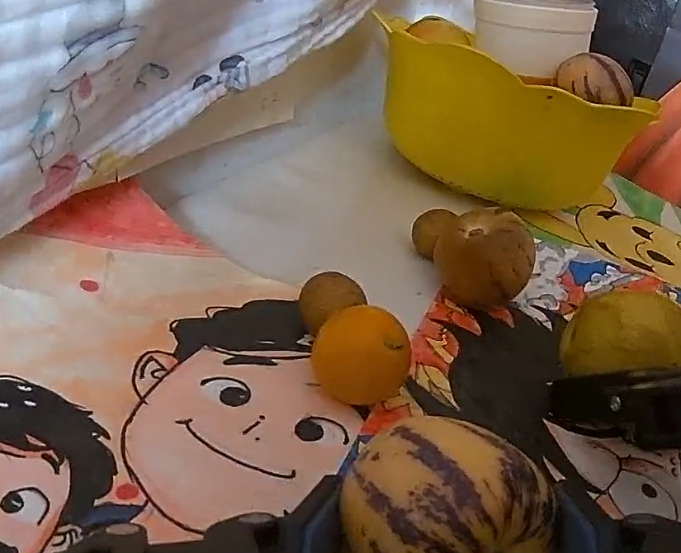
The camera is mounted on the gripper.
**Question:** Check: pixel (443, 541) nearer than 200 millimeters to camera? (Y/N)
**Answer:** Y

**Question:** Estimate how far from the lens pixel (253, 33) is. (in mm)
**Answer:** 277 millimeters

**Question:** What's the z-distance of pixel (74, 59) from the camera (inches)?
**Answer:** 6.5 inches

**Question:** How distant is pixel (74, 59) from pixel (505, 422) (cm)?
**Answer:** 19.3 centimeters

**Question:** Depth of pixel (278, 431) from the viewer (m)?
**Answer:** 0.189 meters

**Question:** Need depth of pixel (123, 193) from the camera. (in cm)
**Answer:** 26.2 centimeters

